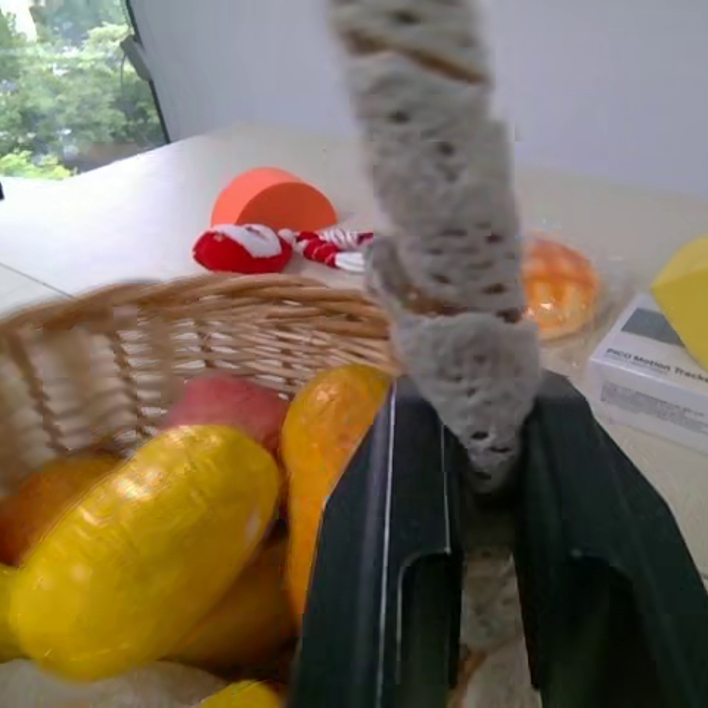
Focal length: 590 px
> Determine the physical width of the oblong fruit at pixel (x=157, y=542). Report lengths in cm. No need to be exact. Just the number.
5
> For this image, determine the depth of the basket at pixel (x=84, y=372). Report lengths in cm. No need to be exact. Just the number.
21
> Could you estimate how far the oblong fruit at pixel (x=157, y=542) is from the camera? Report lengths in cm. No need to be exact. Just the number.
15
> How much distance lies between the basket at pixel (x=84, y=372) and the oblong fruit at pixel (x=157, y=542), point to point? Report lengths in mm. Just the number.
92
